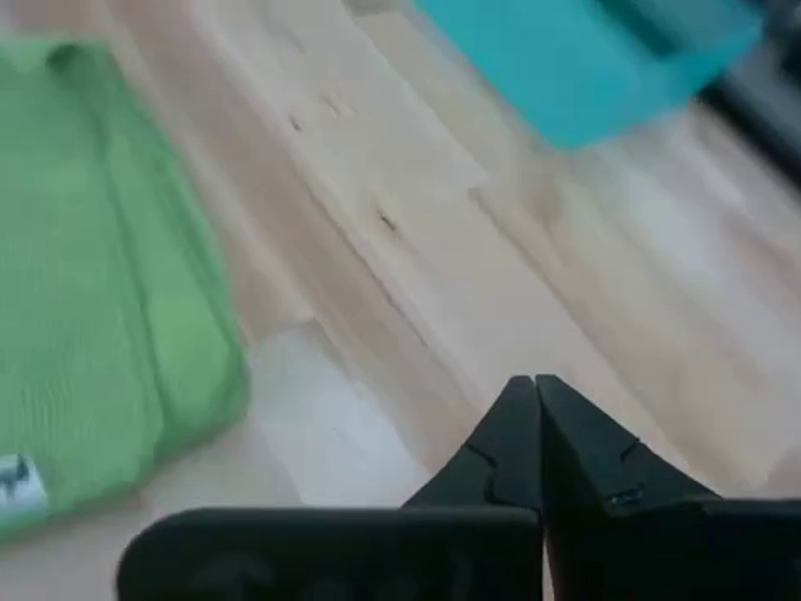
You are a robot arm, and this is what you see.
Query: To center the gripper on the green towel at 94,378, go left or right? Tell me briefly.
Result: Left, I think.
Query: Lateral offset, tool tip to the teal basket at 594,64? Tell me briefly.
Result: 5.6 cm to the right, roughly.
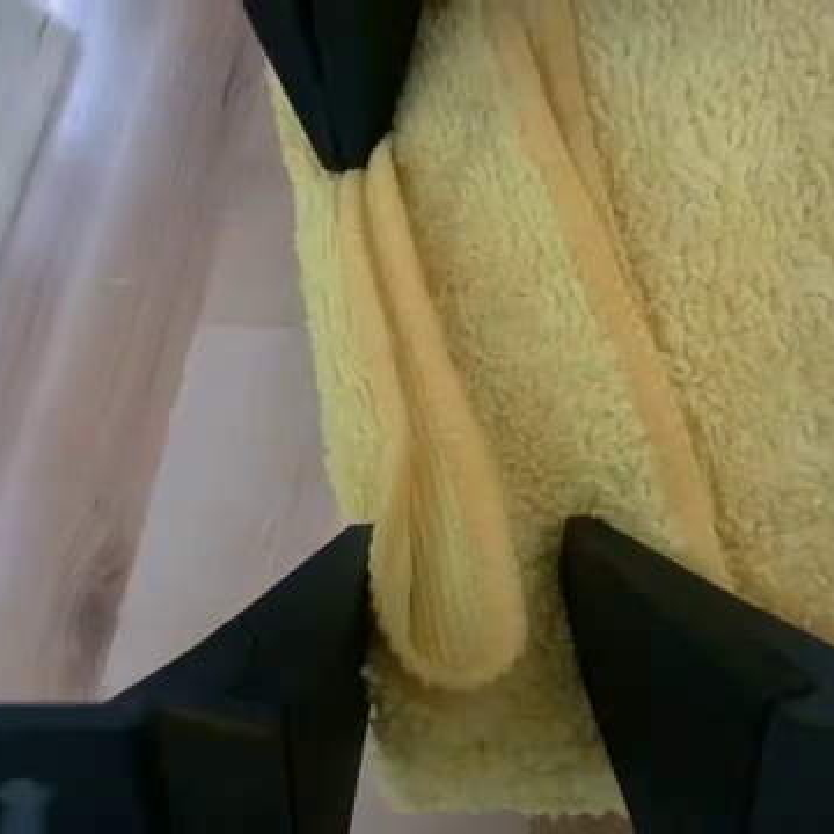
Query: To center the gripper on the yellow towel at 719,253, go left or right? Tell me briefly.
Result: Right, I think.
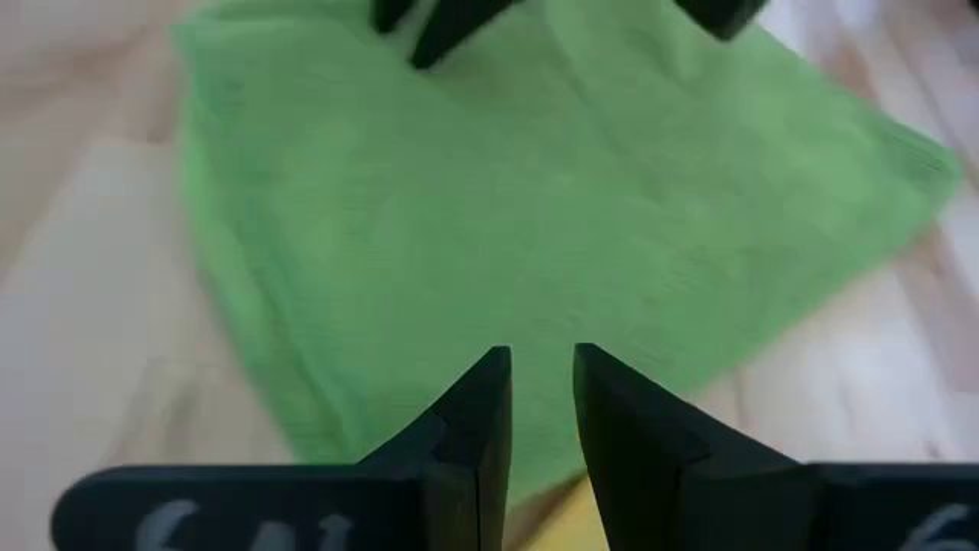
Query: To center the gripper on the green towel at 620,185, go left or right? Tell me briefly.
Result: Right, I think.
